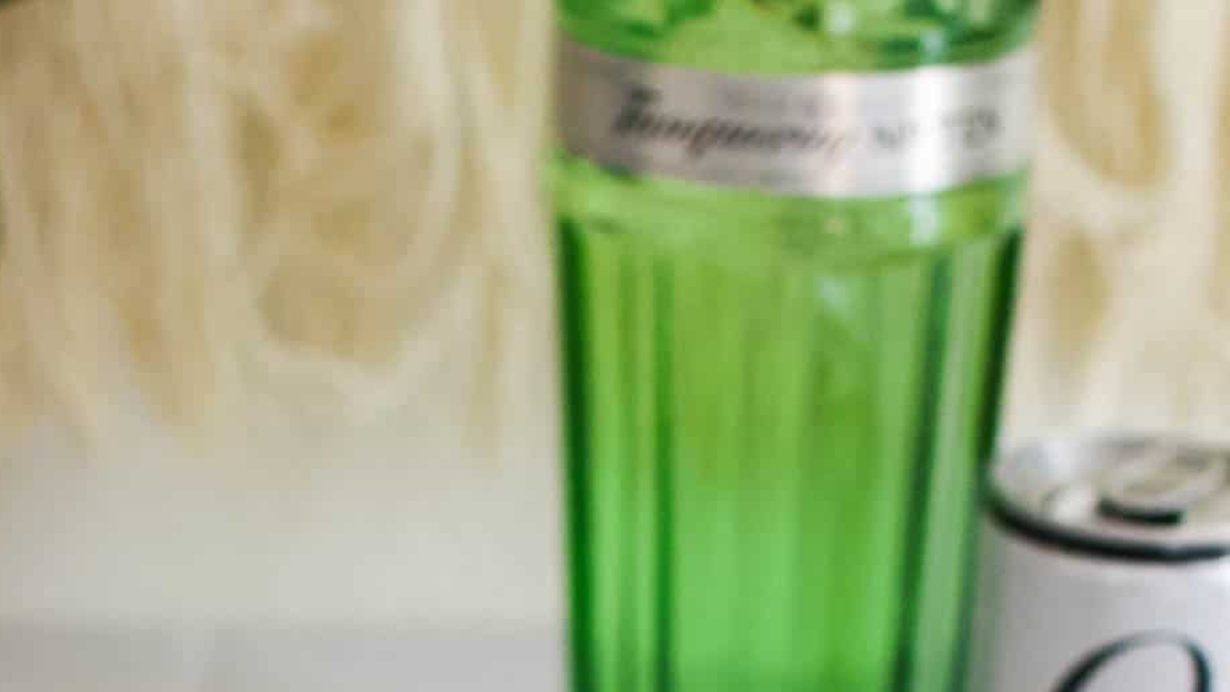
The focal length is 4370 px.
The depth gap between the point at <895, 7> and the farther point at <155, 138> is 16 centimetres.
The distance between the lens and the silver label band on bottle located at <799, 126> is 71 centimetres.
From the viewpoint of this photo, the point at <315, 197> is 88 centimetres away.
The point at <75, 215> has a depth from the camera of 88 centimetres.
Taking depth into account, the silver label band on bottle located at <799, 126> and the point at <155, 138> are 20 centimetres apart.
